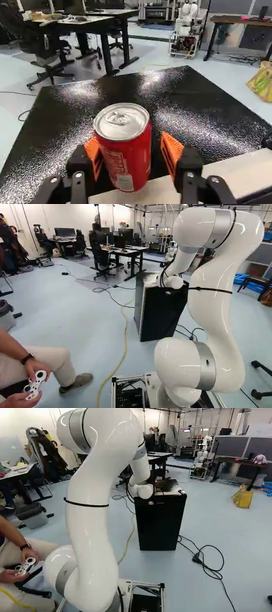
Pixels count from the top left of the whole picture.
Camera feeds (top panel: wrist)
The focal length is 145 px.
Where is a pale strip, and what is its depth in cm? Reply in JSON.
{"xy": [244, 176], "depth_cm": 19.6}
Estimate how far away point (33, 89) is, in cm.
198.9
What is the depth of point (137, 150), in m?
0.14
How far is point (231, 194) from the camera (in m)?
0.11
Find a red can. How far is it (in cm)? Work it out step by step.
Location: (131, 164)
Opposite edges: (98, 147), (151, 147)
Span in pixels = 151 - 98 = 53 px
Real span ~ 5.3 cm
Distance from the camera = focal length * real span / span in pixels = 145 * 5.3 / 53 = 14.5 cm
